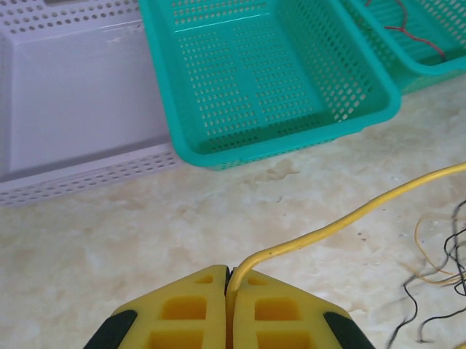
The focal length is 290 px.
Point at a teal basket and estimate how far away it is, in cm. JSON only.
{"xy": [264, 78], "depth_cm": 45.9}
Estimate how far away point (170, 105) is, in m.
0.314
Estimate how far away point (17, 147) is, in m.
0.408
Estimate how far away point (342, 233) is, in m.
0.366
